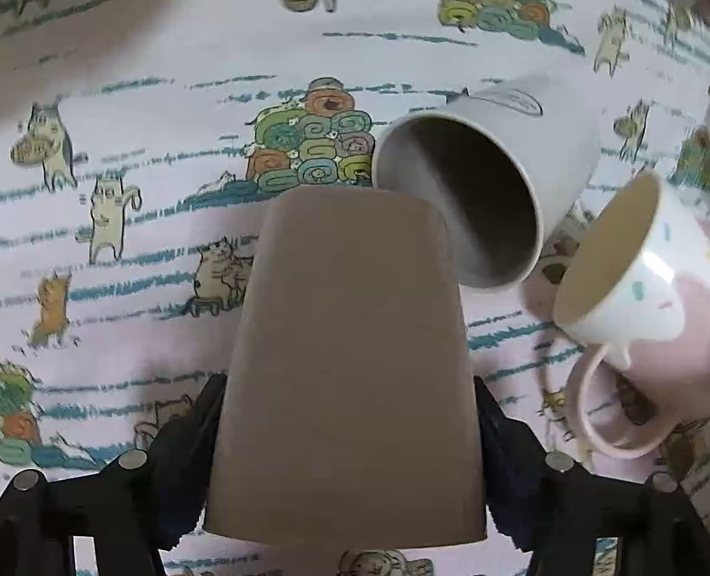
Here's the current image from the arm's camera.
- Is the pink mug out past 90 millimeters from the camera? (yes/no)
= yes
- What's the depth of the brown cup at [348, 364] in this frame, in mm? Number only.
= 90
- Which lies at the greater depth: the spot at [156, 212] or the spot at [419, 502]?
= spot at [156, 212]
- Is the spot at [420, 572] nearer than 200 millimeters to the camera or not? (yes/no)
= yes
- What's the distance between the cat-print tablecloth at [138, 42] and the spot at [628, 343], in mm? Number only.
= 242
